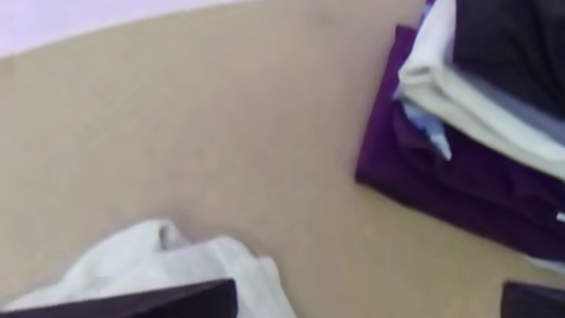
Estimate how far from the lens the dark garment near (466, 193) is.
Looks like 34.7 centimeters.
Estimate depth: pixel (106, 289).
Maybe 26.5 centimeters.
Estimate the camera's range to pixel (54, 159).
Roughly 29.9 centimeters from the viewpoint.
which of pixel (466, 195) and pixel (108, 261) does the camera see from farther away
pixel (466, 195)
Determine the additional camera distance of pixel (325, 124) over pixel (55, 201).
9.3 centimeters, approximately.
Find the real distance, not the image one, between the dark garment near (466, 193) and pixel (325, 124).
I get 12.9 centimeters.
Give me the range from the camera to pixel (542, 10).
Maybe 25.7 centimeters.
What's the distance between pixel (542, 10) and pixel (108, 261)?
They're about 32.4 centimeters apart.
